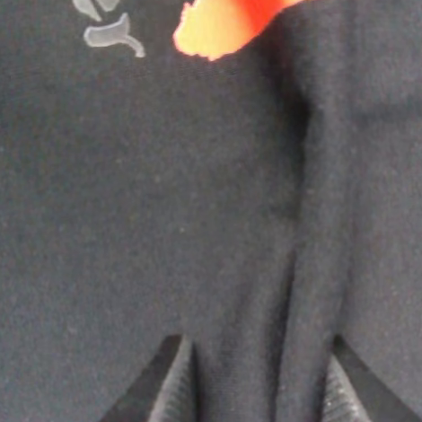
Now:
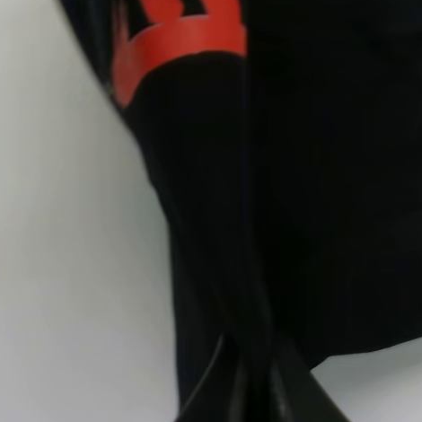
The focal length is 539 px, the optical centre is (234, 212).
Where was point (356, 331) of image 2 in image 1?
out of view
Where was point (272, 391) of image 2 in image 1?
on the gripper
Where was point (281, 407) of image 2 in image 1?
on the gripper
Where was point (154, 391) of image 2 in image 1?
out of view
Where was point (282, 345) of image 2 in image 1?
on the gripper
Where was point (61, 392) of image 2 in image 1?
out of view
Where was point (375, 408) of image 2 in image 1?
out of view
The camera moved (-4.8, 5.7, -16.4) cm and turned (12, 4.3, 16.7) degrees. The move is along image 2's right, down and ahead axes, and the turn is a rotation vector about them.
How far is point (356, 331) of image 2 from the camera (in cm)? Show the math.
Match in image 1: out of view, so can't triangulate
Depth by eye ≈ 26.6 cm
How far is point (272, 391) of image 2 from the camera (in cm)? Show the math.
Match in image 1: it moves with the camera, so can't triangulate
Depth by eye ≈ 9.2 cm
